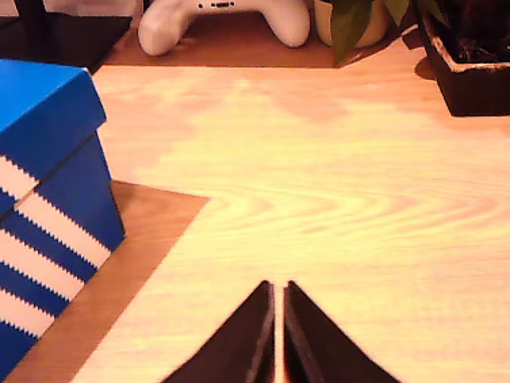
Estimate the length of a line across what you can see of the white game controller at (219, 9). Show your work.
Actual span ~ 14.9 cm
Edge pixels: (144, 14), (304, 4)
Span in the image = sqrt((304 - 144)**2 + (14 - 4)**2) = 160 px
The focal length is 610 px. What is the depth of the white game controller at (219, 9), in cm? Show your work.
Depth = focal length * actual span / span in the image = 610 * 14.9 / 160 = 56.8 cm
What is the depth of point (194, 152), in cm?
44.4
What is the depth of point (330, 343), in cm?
10.1
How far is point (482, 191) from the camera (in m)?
0.380
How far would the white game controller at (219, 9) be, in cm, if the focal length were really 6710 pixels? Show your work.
Depth = focal length * actual span / span in the image = 6710 * 14.9 / 160 = 624.9 cm
